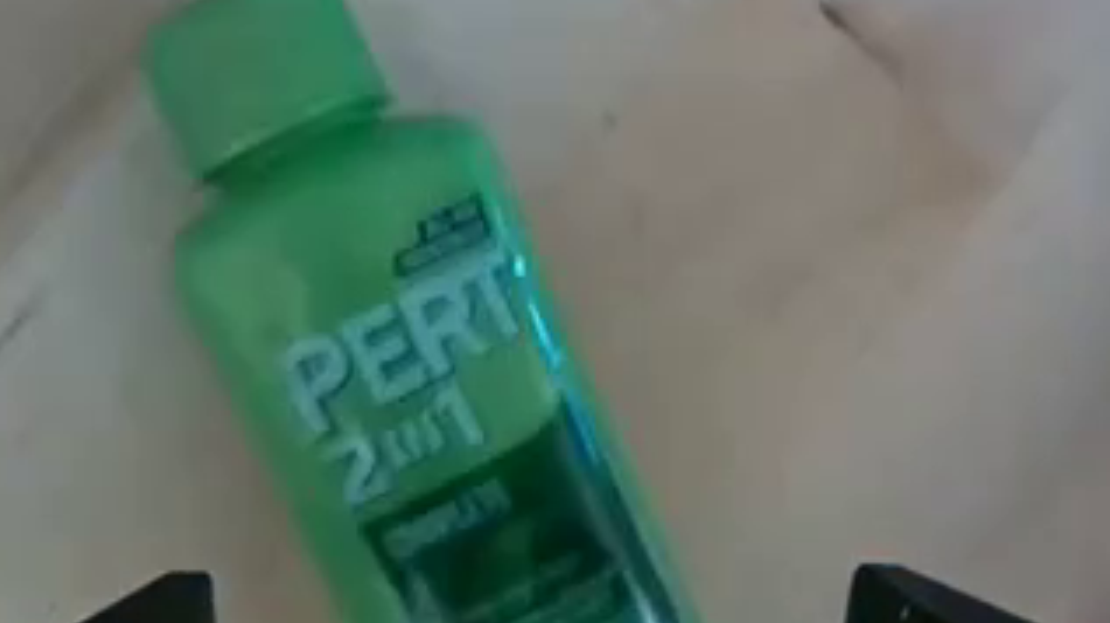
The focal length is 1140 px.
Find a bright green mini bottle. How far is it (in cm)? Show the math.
Position in the image: (435, 572)
Edge pixels: (281, 488), (567, 347)
Apparent span = sqrt((567 - 281)**2 + (488 - 347)**2) = 319 px
Real span ~ 3.3 cm
Distance from the camera = focal length * real span / apparent span = 1140 * 3.3 / 319 = 11.8 cm
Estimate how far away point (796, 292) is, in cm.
14.5
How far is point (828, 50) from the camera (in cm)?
14.2
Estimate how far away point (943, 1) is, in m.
0.144
